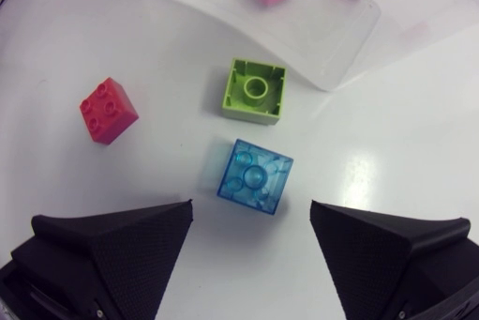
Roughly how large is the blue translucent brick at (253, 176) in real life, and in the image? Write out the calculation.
Real size ≈ 3.1 cm
Edge pixels: (227, 167), (283, 187)
Size in pixels = √((283 − 227)² + (187 − 167)²) = 59 px
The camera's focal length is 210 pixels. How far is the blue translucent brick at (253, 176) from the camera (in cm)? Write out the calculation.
Depth = focal length × real size / size in pixels = 210 × 3.1 / 59 = 11.0 cm
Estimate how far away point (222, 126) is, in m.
0.13
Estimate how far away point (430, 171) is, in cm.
14.0
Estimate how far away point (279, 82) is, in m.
0.12
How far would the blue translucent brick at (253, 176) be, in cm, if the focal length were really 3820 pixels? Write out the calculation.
Depth = focal length × real size / size in pixels = 3820 × 3.1 / 59 = 200.7 cm
